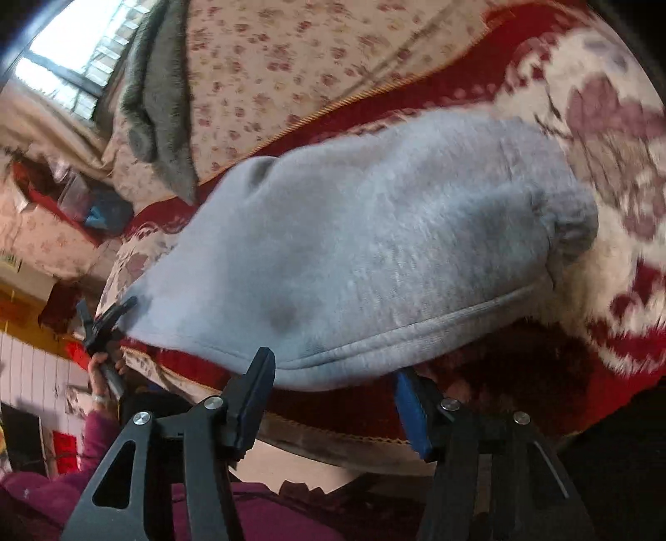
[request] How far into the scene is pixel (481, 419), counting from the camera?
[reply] Roughly 66 millimeters
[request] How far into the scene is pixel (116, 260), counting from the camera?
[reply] Roughly 739 millimeters
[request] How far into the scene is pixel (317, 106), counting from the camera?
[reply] Roughly 402 millimeters
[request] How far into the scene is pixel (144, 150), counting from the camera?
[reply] Roughly 538 millimeters
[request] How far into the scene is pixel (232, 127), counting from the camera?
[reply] Roughly 481 millimeters
